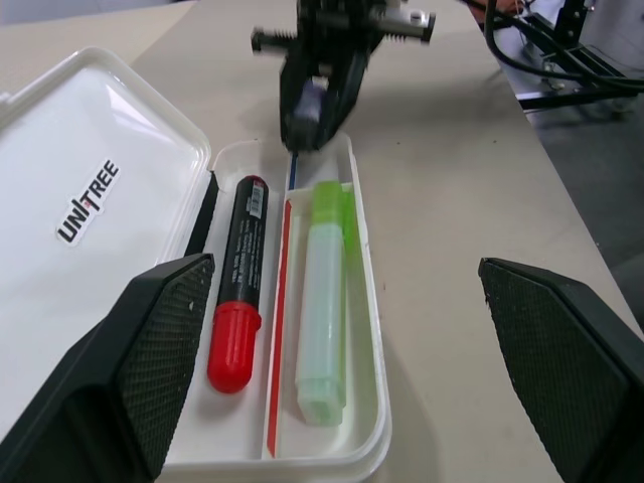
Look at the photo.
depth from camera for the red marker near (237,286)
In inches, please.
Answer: ~7.2 in
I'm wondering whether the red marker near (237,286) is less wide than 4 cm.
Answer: yes
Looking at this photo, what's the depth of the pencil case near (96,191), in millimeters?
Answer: ~190 mm
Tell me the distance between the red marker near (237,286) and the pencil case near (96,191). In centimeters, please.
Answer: ~8.3 cm
